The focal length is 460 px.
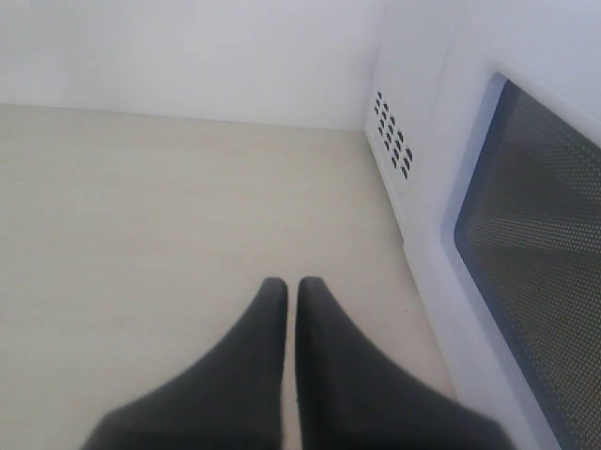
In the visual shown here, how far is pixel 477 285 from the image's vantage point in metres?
0.30

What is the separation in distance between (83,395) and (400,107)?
0.37 m

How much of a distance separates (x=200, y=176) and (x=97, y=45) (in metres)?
0.23

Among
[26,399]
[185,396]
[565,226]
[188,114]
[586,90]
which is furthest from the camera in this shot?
[188,114]

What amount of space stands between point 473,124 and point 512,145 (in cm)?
4.7

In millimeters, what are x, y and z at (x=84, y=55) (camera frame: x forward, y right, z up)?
(601, -276, 191)

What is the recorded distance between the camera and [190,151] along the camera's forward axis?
1.899 feet

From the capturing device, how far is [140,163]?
544 millimetres

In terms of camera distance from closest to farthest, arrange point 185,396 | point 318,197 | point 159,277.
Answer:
point 185,396 → point 159,277 → point 318,197

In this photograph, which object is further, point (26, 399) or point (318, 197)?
point (318, 197)

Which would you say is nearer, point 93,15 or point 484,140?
point 484,140

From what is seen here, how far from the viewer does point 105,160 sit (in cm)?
54.1

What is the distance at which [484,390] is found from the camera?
0.28m

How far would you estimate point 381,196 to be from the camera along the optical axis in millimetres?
523

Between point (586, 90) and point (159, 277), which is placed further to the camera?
point (159, 277)

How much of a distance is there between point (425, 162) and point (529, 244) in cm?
15.0

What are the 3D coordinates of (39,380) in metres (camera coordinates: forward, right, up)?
(0.299, -0.166, -0.113)

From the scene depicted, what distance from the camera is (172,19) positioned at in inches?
22.61

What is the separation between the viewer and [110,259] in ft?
1.31

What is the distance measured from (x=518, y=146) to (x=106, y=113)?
55.9cm

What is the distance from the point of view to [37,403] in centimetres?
28.5

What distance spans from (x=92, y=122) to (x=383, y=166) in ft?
1.29

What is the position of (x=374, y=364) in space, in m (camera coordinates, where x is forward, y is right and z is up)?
(0.076, 0.012, -0.026)
